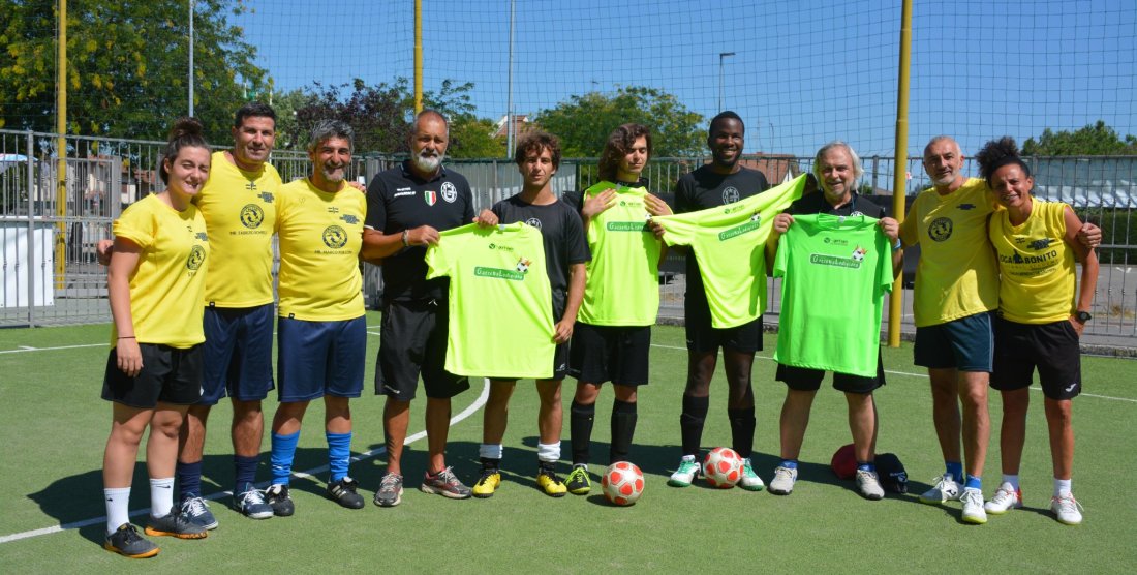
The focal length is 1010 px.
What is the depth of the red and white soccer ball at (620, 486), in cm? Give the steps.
Edges: (623, 461), (623, 506)
Physical span: about 26.1 cm
Span in the image = 506 - 461 = 45 px
Depth = focal length * physical span / span in the image = 1010 * 26.1 / 45 = 585.8 cm
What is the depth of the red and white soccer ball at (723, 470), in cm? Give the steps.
Edges: (702, 468), (743, 468)
Physical span: about 25.8 cm
Span in the image = 743 - 702 = 41 px
Depth = focal length * physical span / span in the image = 1010 * 25.8 / 41 = 635.6 cm
